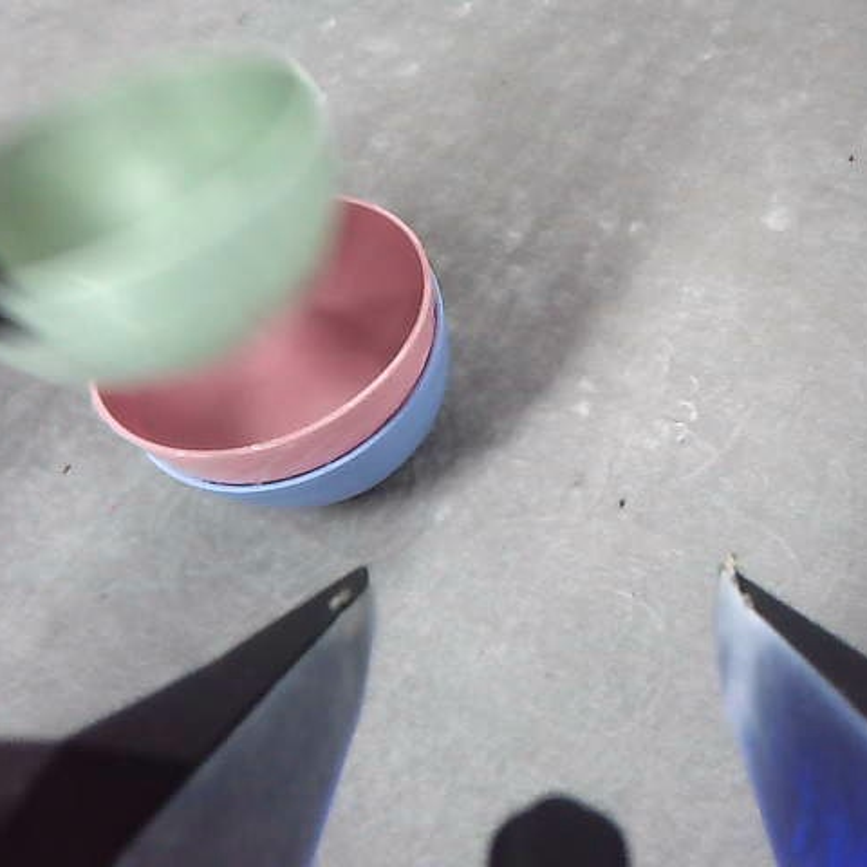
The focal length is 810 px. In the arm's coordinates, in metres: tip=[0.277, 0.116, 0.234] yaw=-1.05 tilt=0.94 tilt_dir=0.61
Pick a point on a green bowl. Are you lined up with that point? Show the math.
Green bowl: pixel (143, 208)
Going straight down, the gripper lands at: (611, 798)
Gap right in the picture ~ -0.182 m
Gap up in the picture ~ 0.213 m
Picture right, in the arm's axes = (cos(yaw), sin(yaw)) = (cos(-1.05), sin(-1.05)) = (0.498, -0.867)
Picture up, in the arm's axes = (-sin(yaw), cos(yaw)) = (0.867, 0.498)
Move = gap right * picture right + gap up * picture up = -0.182 * (0.498, -0.867) + 0.213 * (0.867, 0.498) = (0.094, 0.264) m
New position = tip + move = (0.277, 0.116) + (0.094, 0.264) = (0.371, 0.380) m
Distance to move = sqrt(0.094**2 + 0.264**2) = 0.280 m
Lined up (within 0.02 m)? 0.280 >= 0.02, so no
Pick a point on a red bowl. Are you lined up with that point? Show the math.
Red bowl: pixel (304, 389)
Going straight down, the gripper lands at: (611, 798)
Gap right in the picture ~ -0.152 m
Gap up in the picture ~ 0.197 m
Picture right, in the arm's axes = (cos(yaw), sin(yaw)) = (cos(-1.05), sin(-1.05)) = (0.498, -0.867)
Picture up, in the arm's axes = (-sin(yaw), cos(yaw)) = (0.867, 0.498)
Move = gap right * picture right + gap up * picture up = -0.152 * (0.498, -0.867) + 0.197 * (0.867, 0.498) = (0.095, 0.230) m
New position = tip + move = (0.277, 0.116) + (0.095, 0.230) = (0.372, 0.346) m
Distance to move = sqrt(0.095**2 + 0.230**2) = 0.249 m
Lined up (within 0.02 m)? 0.249 >= 0.02, so no
